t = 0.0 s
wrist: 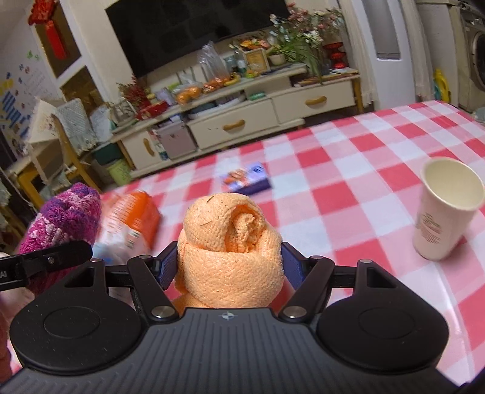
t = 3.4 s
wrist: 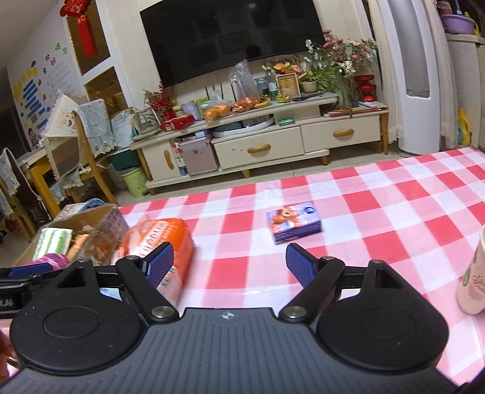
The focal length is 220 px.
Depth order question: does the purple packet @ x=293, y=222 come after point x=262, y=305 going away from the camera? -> yes
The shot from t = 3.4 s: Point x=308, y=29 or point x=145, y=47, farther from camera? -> point x=145, y=47
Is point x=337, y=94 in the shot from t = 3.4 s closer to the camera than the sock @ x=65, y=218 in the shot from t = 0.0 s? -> no
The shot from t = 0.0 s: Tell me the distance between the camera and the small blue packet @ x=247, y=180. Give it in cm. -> 32.5
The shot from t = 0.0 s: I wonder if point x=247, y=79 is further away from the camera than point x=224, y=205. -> yes
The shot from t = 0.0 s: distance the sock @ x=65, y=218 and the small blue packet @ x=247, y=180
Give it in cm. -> 24.3
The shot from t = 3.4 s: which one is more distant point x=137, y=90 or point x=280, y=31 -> point x=137, y=90
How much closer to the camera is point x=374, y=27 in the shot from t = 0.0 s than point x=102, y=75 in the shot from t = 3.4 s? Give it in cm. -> 68.3
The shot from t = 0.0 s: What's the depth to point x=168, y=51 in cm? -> 127.7
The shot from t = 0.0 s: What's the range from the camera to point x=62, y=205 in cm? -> 14.4
